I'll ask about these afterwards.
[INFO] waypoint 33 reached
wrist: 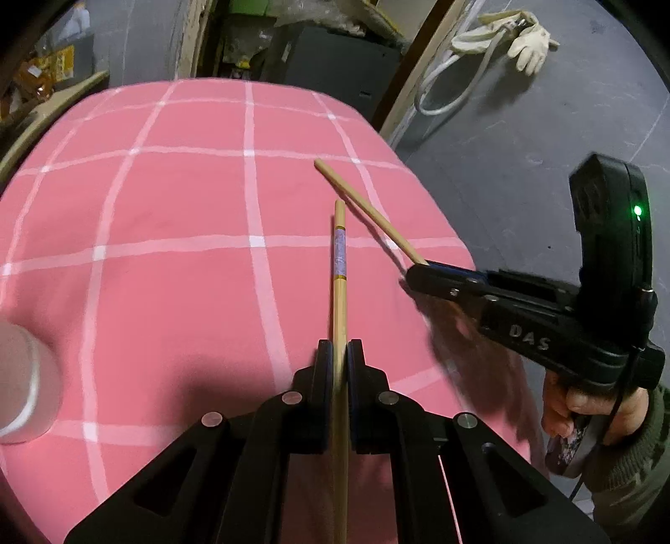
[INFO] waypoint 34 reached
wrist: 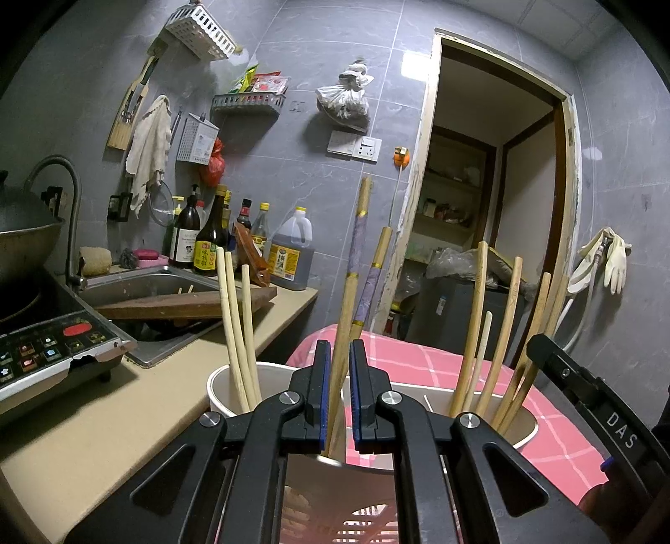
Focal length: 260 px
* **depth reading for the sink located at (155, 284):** 58.6 cm
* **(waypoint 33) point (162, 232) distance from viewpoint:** 13.2 cm
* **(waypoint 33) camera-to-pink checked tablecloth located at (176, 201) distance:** 14.6 cm
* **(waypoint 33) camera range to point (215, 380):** 10.7 cm
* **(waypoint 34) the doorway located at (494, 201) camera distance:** 174.5 cm
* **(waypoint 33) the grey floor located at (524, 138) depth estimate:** 47.2 cm
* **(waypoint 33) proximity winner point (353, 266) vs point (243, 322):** point (243, 322)
